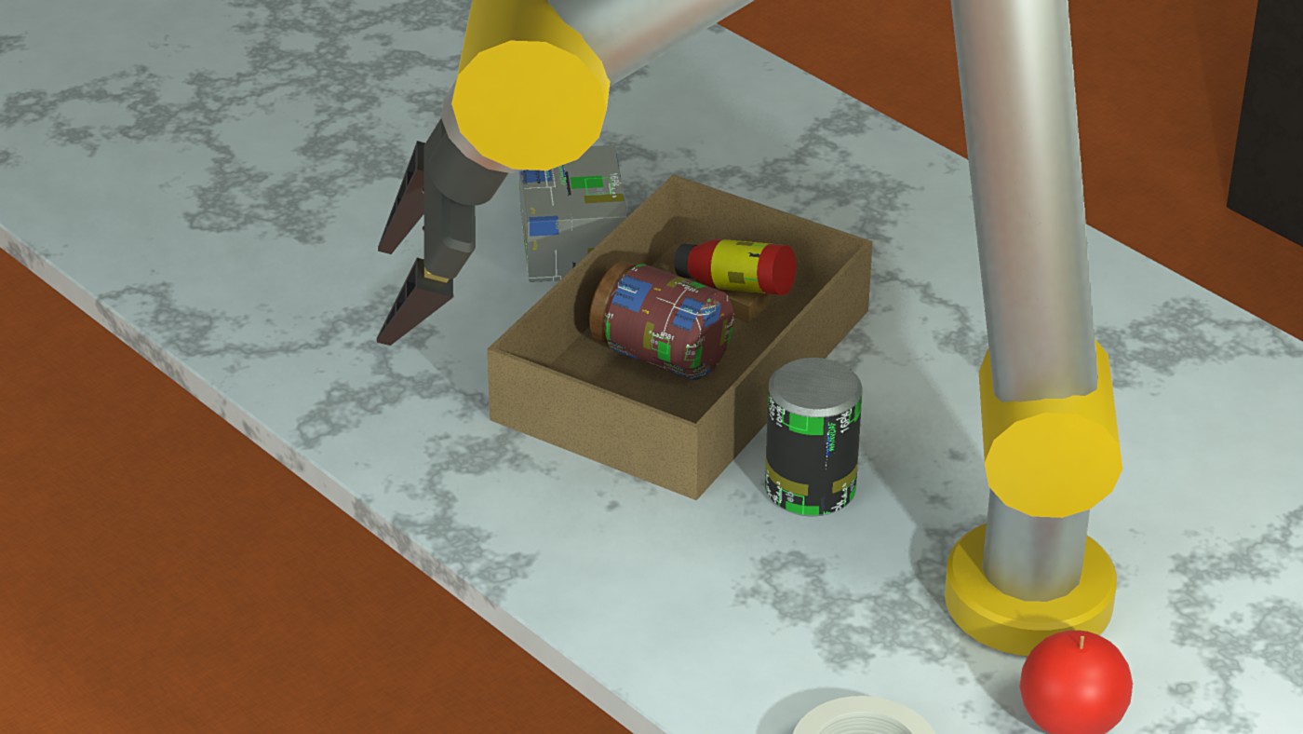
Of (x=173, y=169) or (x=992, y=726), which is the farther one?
(x=173, y=169)

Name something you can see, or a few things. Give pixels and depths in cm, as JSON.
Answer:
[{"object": "bottle", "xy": [738, 265], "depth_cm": 244.3}, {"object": "box", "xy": [570, 211], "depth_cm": 250.4}]

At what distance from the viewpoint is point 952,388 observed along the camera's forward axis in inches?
94.99

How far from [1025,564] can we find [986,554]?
1.74 inches

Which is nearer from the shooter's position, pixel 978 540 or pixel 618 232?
pixel 978 540

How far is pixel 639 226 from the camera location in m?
2.500

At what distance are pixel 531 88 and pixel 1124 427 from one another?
0.769 meters

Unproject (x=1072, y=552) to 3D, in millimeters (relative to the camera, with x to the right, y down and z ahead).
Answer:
(316, 139, 2131)

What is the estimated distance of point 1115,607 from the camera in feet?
7.208

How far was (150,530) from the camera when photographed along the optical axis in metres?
3.347

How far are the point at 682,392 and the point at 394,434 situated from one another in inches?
9.69

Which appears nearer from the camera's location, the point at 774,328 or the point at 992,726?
the point at 992,726

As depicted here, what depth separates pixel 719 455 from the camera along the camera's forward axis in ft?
7.572

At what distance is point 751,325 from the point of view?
8.129ft

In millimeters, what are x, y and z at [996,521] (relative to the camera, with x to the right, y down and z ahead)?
(258, 115, 2129)

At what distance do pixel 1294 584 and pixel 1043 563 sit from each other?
0.229 m

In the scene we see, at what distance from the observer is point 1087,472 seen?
2.050m

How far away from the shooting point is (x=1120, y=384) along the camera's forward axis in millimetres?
2419
